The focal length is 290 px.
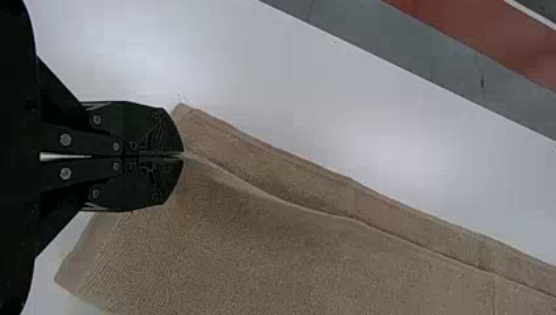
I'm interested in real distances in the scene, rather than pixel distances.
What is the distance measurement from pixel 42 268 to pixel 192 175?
12.7 cm

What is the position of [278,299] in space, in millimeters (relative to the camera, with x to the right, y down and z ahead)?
(0, 123, 242)

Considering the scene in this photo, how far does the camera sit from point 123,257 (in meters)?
0.217

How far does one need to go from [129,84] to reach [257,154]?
0.479 ft

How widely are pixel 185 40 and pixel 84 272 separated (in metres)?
0.248

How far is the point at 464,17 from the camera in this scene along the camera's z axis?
2.102 m

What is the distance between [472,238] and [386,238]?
133mm

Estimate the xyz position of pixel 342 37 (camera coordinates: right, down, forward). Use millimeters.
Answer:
(368, -676, 1608)

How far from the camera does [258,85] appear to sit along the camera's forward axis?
12.90 inches

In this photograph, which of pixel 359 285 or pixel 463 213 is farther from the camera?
pixel 463 213

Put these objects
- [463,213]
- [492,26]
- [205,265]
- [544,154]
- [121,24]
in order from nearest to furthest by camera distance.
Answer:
[205,265], [121,24], [463,213], [544,154], [492,26]

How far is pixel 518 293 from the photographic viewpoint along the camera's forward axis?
32.0 cm

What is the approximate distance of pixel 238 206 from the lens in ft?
0.834

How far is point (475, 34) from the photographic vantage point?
80.99 inches

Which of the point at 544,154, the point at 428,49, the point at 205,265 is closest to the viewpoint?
the point at 205,265

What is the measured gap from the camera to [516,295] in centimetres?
31.7

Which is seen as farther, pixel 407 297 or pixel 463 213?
pixel 463 213

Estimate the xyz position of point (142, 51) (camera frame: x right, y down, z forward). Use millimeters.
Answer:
(-144, -111, 300)

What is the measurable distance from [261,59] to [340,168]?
16.0 centimetres

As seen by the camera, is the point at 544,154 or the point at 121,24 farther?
the point at 544,154

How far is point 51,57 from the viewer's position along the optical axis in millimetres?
269

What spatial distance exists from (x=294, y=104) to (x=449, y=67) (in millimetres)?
1897

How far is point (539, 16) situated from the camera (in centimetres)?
249.9
